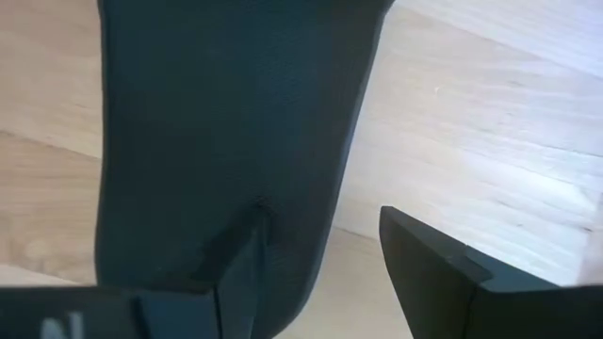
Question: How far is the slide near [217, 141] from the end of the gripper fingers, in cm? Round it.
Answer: approximately 5cm

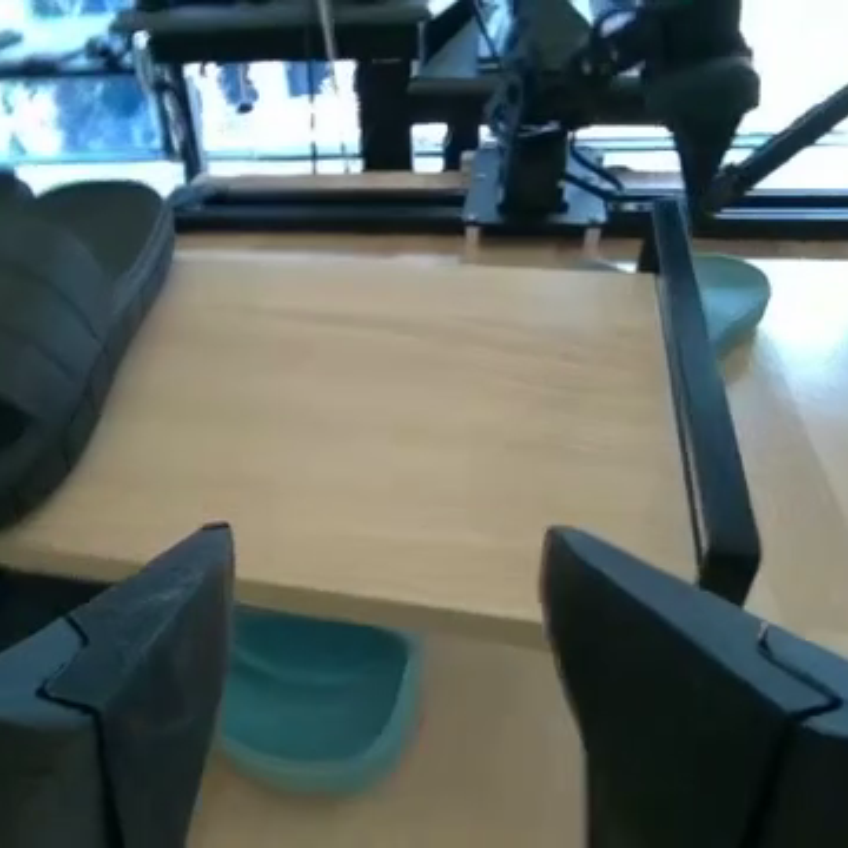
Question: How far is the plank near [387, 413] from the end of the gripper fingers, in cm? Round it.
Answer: approximately 16cm

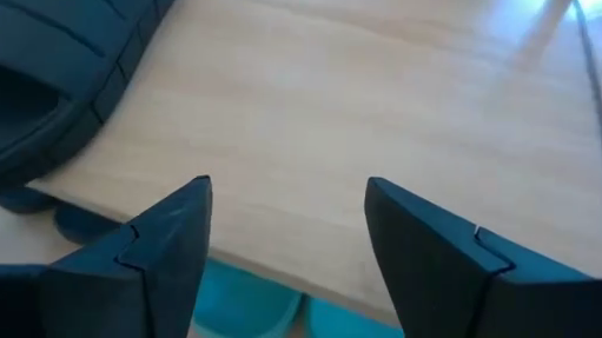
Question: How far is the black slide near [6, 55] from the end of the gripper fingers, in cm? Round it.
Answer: approximately 11cm

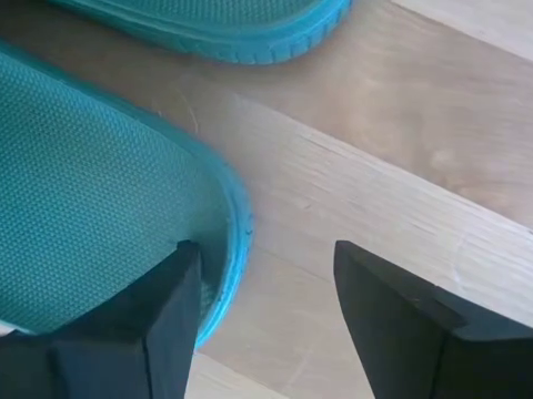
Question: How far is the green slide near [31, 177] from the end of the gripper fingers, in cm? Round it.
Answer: approximately 9cm

